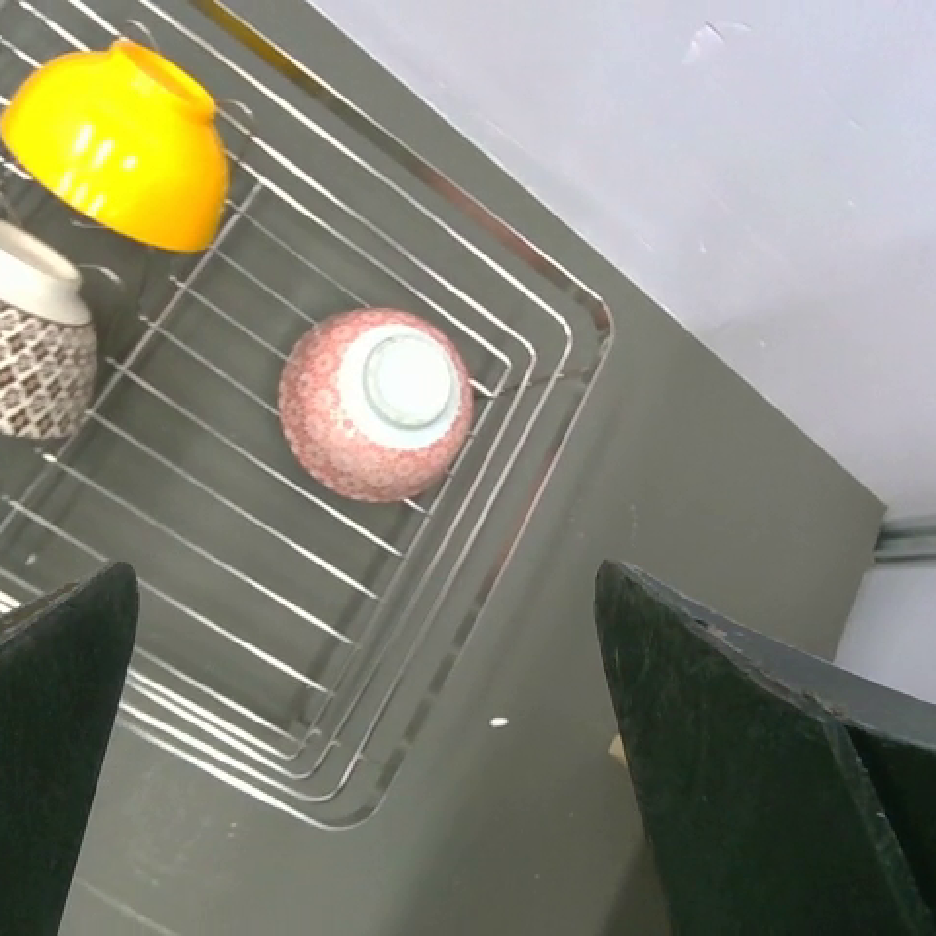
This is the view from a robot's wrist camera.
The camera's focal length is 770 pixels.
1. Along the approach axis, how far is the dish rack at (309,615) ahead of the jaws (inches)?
Approximately 5.7 in
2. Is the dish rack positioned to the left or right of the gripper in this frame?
Left
